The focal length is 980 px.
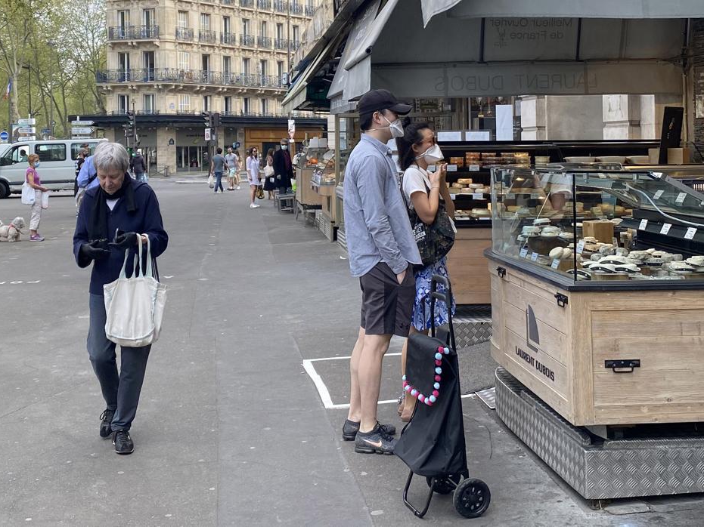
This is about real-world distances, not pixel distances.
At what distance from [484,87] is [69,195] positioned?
33603mm

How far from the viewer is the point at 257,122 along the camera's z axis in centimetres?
7880

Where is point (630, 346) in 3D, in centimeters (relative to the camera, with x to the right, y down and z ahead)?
(132, 39, 463)

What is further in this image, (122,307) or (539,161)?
(539,161)

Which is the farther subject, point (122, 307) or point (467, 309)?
point (467, 309)

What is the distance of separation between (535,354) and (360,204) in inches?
49.9

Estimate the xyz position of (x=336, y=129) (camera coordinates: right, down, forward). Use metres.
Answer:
(-0.30, -2.52, 18.43)

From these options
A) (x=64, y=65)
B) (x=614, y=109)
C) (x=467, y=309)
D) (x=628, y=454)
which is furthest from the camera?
(x=64, y=65)

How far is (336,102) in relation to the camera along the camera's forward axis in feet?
42.8

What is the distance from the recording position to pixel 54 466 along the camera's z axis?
18.2ft

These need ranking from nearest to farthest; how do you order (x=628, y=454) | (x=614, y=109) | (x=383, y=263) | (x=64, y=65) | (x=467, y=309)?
(x=628, y=454)
(x=383, y=263)
(x=467, y=309)
(x=614, y=109)
(x=64, y=65)

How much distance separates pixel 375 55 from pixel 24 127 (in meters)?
51.0

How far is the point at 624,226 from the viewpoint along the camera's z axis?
5339mm

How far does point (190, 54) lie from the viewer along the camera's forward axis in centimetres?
7619

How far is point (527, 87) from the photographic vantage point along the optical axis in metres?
9.55

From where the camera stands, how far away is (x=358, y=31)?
11.2 m

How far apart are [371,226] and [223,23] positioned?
2993 inches

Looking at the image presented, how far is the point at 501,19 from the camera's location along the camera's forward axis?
9.34 metres

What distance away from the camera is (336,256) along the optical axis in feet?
51.0

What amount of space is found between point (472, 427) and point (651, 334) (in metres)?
1.69

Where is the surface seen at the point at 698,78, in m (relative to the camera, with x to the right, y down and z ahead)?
(3.40, -1.82, 9.59)

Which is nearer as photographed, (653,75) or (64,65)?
(653,75)

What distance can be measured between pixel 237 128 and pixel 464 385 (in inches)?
2920
